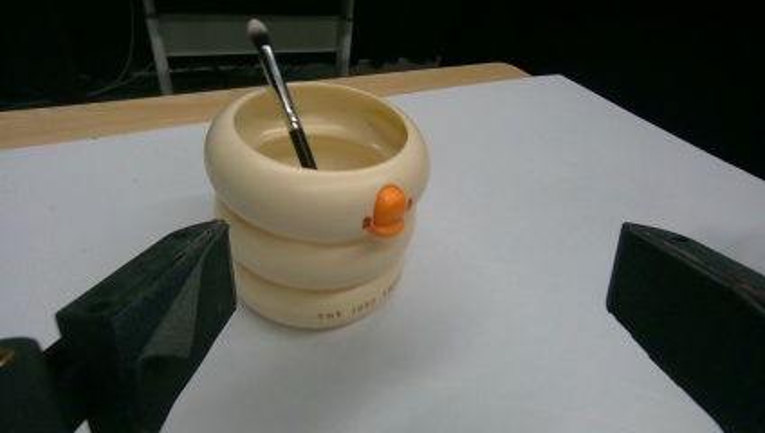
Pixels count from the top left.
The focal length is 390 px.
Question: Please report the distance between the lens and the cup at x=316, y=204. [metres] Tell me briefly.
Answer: 0.149 m or so.

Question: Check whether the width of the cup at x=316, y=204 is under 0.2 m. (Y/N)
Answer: Y.

